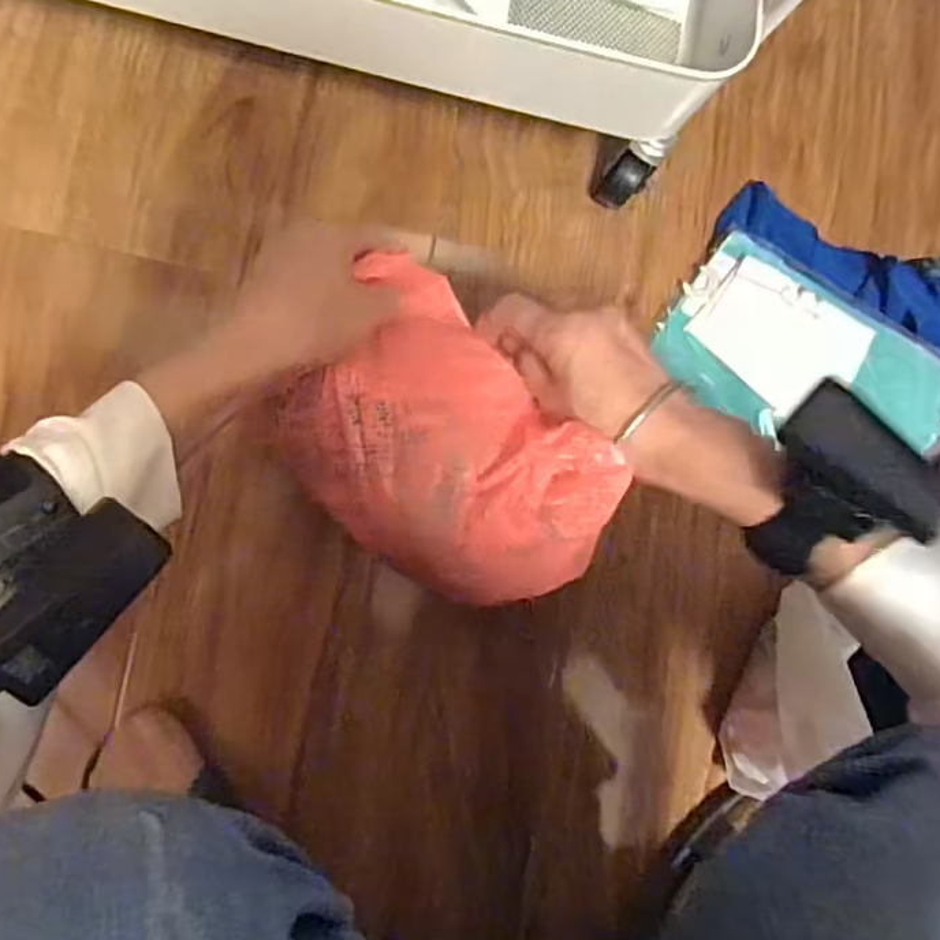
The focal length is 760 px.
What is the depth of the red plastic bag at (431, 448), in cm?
37.8
